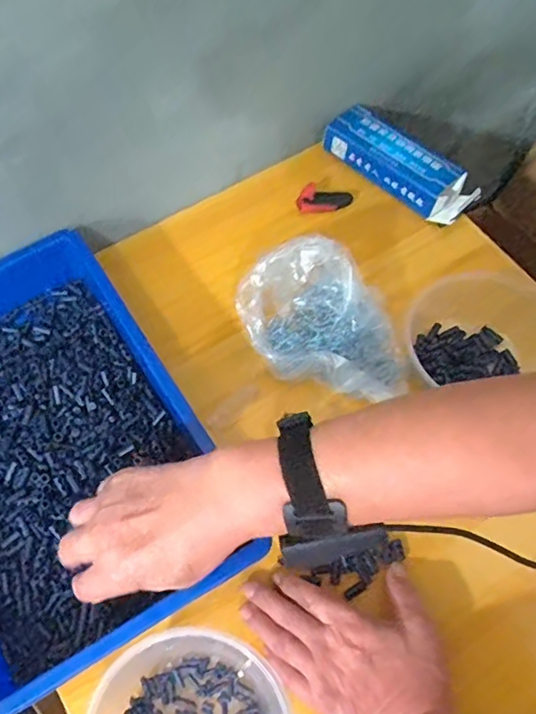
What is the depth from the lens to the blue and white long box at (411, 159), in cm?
59.1
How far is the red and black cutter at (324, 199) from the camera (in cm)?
58.7
